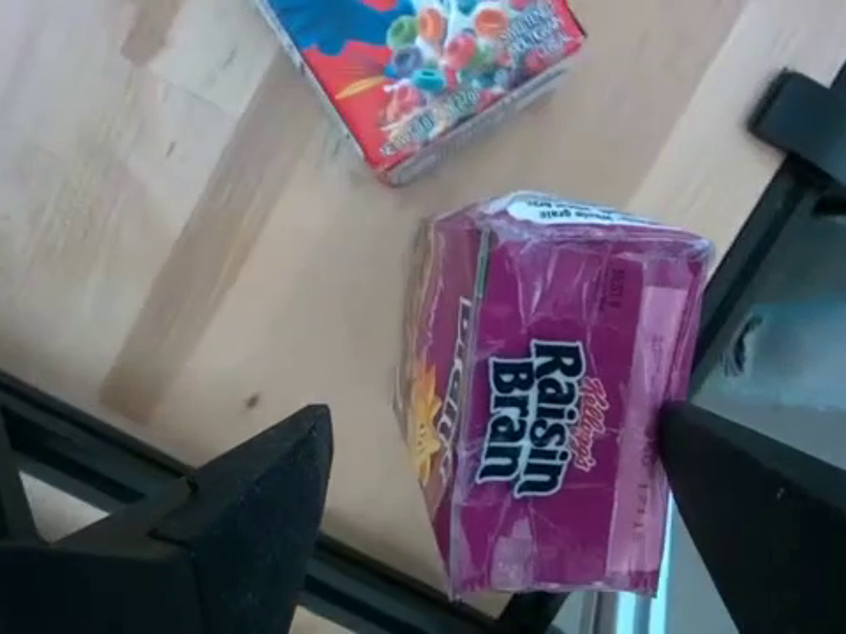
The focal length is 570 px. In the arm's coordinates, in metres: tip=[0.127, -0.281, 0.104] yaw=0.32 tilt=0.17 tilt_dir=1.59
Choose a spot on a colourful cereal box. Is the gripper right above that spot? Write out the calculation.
Colourful cereal box: at (420, 67)
Spot straight below the gripper: (490, 422)
Error right in the picture ~ -0.012 m
Error up in the picture ~ 0.081 m
Picture right, in the arm's axes = (cos(yaw), sin(yaw)) = (cos(0.32), sin(0.32)) = (0.949, 0.315)
Picture up, in the arm's axes = (-sin(yaw), cos(yaw)) = (-0.315, 0.949)
Move = error right * picture right + error up * picture up = -0.012 * (0.949, 0.315) + 0.081 * (-0.315, 0.949) = (-0.037, 0.073) m
Target = tip + move = (0.127, -0.281) + (-0.037, 0.073) = (0.090, -0.208) m
Length of the move = sqrt((-0.037)**2 + 0.073**2) = 0.082 m
Lined up (within 0.02 m)? 0.082 >= 0.02, so no
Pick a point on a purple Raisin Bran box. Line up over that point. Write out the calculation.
Purple Raisin Bran box: at (557, 284)
Spot straight below the gripper: (490, 422)
Error right in the picture ~ 0.010 m
Error up in the picture ~ 0.027 m
Picture right, in the arm's axes = (cos(yaw), sin(yaw)) = (cos(0.32), sin(0.32)) = (0.949, 0.315)
Picture up, in the arm's axes = (-sin(yaw), cos(yaw)) = (-0.315, 0.949)
Move = error right * picture right + error up * picture up = 0.010 * (0.949, 0.315) + 0.027 * (-0.315, 0.949) = (0.001, 0.029) m
Target = tip + move = (0.127, -0.281) + (0.001, 0.029) = (0.128, -0.252) m
Length of the move = sqrt(0.001**2 + 0.029**2) = 0.029 m
Lined up before moving (within 0.02 m)? 0.029 >= 0.02, so no
